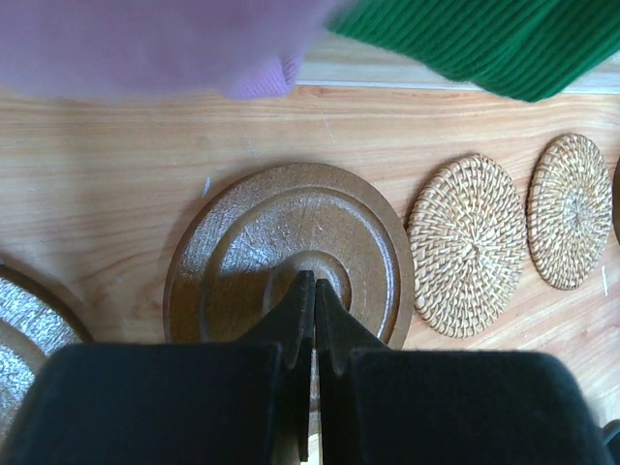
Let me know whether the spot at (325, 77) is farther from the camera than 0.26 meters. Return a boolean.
false
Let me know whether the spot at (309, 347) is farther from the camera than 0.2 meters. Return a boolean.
false
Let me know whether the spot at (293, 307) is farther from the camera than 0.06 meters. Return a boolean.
true
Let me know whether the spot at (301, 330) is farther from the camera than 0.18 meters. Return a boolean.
false
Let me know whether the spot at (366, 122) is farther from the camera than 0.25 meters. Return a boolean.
false
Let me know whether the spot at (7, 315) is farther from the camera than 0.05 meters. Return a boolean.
true
